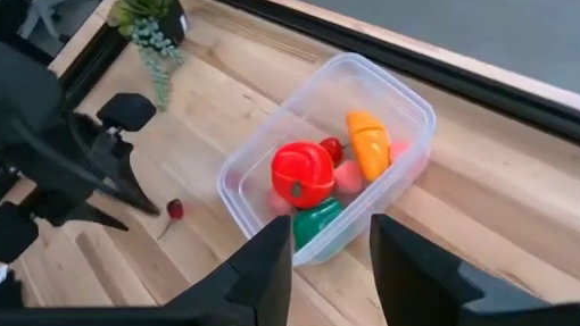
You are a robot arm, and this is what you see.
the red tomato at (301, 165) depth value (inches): 12.7
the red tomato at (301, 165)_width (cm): 5.3
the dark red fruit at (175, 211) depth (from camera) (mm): 439
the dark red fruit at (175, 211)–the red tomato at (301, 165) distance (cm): 19.9
